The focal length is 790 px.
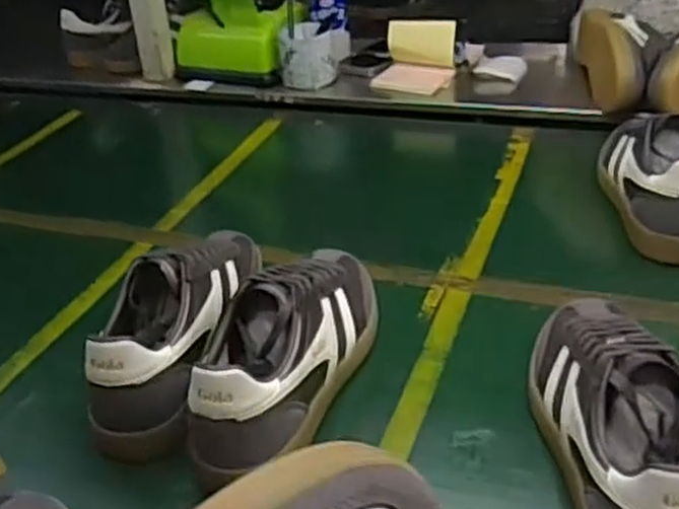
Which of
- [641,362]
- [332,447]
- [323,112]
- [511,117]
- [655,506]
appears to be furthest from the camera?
[323,112]

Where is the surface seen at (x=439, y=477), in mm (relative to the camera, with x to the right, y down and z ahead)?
(70, 156, 556)

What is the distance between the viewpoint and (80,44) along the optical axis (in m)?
1.32

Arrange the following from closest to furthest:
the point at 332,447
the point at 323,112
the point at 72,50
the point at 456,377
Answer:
1. the point at 332,447
2. the point at 456,377
3. the point at 323,112
4. the point at 72,50

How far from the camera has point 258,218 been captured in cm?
142.5

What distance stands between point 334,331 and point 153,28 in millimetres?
772

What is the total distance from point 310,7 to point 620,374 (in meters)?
0.87

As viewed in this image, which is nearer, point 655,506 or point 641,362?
point 655,506

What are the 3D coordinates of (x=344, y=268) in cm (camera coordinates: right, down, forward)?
(0.4, 1.2, 71.4)

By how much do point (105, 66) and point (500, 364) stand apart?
3.106ft

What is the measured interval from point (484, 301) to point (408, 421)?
0.16 meters

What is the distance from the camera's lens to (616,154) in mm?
870

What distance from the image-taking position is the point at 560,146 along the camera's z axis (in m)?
1.46

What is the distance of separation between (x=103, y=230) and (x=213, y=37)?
348mm

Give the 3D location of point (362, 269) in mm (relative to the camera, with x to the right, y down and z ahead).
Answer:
(22, 14, 745)

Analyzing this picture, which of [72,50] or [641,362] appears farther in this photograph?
[72,50]

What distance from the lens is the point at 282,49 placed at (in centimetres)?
116.1

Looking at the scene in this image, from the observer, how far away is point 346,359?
25.33 inches

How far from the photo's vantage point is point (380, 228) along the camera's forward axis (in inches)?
49.66

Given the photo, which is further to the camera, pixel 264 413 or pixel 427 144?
pixel 427 144

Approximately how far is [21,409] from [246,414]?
240mm

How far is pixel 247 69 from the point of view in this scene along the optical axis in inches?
47.05

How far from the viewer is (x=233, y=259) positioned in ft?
2.35
